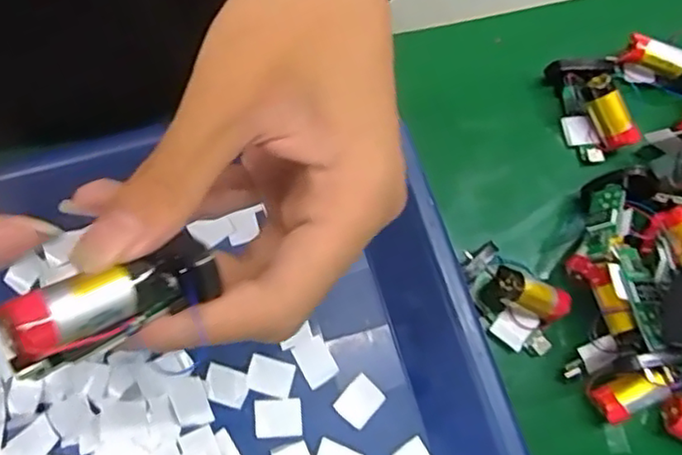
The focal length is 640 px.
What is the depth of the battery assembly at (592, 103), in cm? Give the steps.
Edge pixels: (566, 58), (602, 161)
True span ≈ 5.4 cm
Apparent span = √((602 − 566)² + (161 − 58)²) = 109 px
Distance = focal length × true span ÷ apparent span = 640 × 5.4 ÷ 109 = 31.7 cm
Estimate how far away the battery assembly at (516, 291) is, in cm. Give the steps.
Edge pixels: (463, 253), (561, 318)
True span ≈ 5.3 cm
Apparent span = √((561 − 463)² + (318 − 253)²) = 118 px
Distance = focal length × true span ÷ apparent span = 640 × 5.3 ÷ 118 = 28.7 cm
